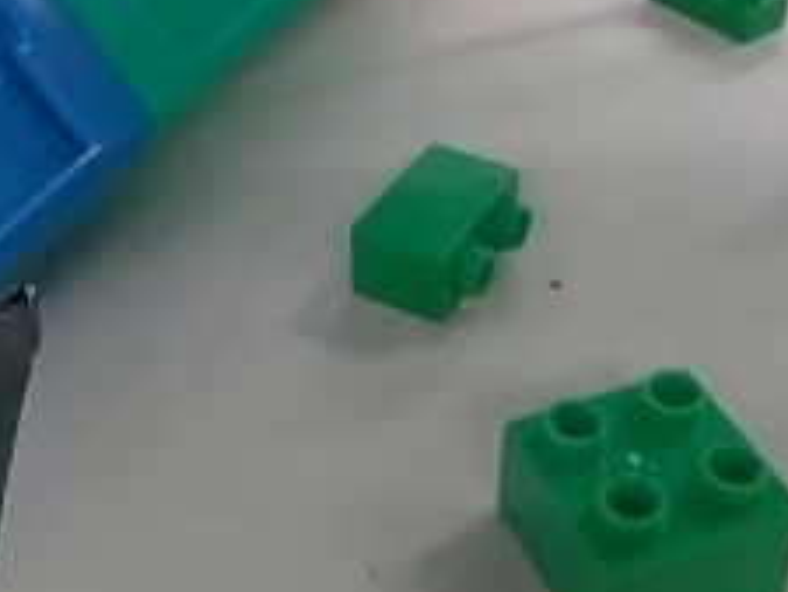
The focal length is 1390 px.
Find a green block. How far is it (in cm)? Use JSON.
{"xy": [656, 523], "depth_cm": 17.8}
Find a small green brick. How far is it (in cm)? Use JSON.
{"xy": [740, 5], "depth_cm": 31.6}
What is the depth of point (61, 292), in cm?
25.3
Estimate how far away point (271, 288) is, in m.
0.25
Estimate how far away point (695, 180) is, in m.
0.28
